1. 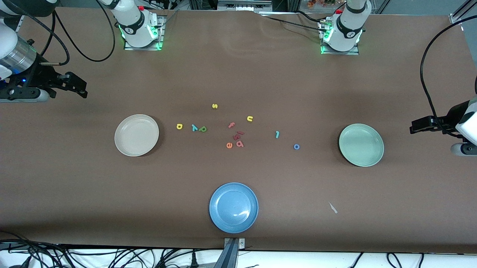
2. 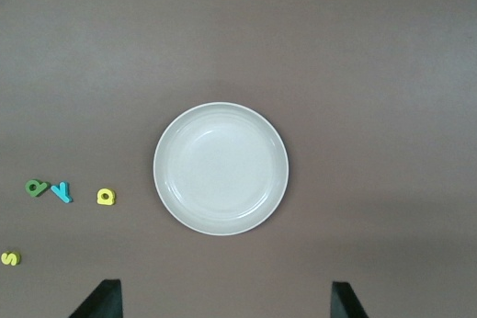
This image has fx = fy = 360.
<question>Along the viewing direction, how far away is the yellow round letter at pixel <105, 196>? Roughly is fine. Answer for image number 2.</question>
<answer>55 centimetres.</answer>
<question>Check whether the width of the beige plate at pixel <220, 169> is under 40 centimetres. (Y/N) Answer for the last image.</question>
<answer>Y.</answer>
